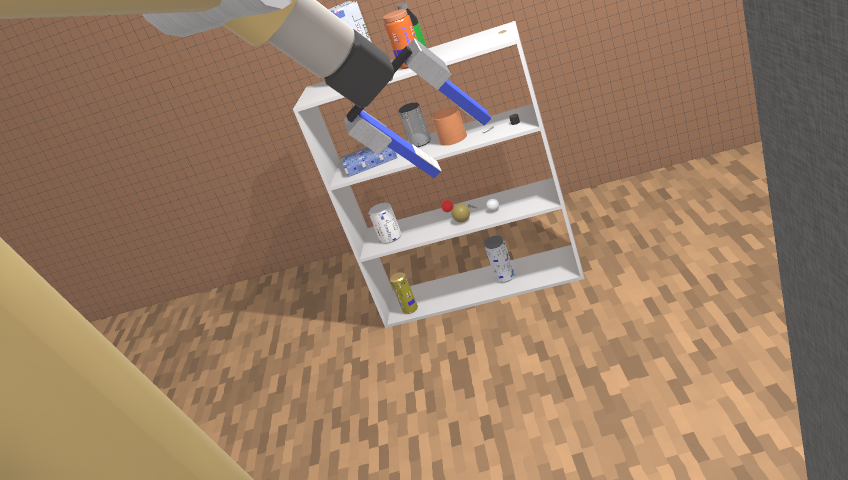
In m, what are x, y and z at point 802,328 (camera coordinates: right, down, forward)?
(0.279, 0.065, 0.573)

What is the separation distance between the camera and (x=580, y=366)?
204.5cm

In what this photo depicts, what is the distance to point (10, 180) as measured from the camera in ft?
9.91

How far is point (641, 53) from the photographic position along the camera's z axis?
8.740 ft

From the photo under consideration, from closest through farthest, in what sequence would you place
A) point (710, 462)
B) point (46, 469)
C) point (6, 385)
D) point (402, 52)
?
point (6, 385)
point (46, 469)
point (402, 52)
point (710, 462)

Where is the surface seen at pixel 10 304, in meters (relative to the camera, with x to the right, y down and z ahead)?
(-0.173, 0.027, 0.325)

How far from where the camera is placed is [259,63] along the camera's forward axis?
2748mm

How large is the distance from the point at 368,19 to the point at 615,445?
1.63 meters

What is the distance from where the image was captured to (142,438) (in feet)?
1.24

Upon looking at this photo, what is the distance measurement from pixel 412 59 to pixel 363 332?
1.83 m

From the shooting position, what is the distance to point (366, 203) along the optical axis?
2990mm

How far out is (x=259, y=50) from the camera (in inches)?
107.29

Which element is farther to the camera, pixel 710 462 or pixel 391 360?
pixel 391 360

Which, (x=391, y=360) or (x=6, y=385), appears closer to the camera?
(x=6, y=385)

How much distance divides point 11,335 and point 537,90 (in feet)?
8.37

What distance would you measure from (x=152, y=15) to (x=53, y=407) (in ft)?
1.49

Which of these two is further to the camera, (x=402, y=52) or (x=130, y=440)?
(x=402, y=52)

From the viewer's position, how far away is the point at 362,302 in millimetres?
2712

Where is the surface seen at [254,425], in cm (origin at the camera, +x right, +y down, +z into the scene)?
(-49.9, 54.6, 228.6)

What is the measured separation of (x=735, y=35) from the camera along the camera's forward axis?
2619mm

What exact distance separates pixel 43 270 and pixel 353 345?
1.54 m

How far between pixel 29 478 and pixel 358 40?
525mm

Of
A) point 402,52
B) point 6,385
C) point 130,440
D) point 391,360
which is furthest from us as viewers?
point 391,360
